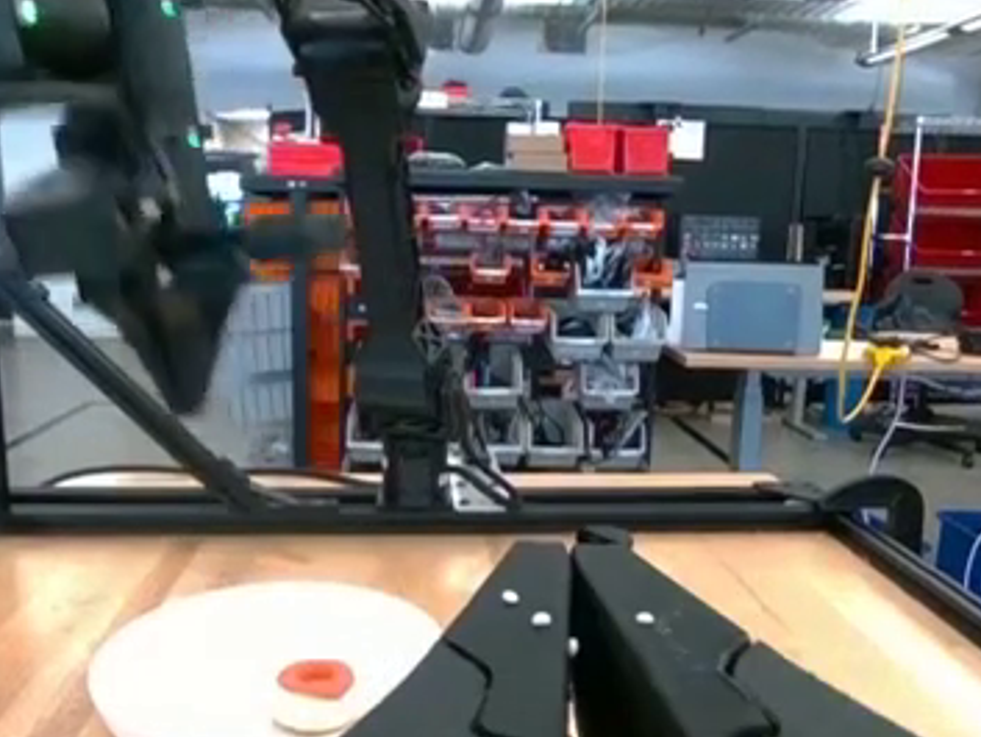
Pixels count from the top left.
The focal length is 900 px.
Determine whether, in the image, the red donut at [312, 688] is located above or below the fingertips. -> below
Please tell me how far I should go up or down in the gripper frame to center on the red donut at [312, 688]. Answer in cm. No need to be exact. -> down: 25 cm
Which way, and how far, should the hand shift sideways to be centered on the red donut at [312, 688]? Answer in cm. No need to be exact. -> left: 10 cm
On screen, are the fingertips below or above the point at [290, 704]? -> above
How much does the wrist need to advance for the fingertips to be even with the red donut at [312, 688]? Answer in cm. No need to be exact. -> 30 cm
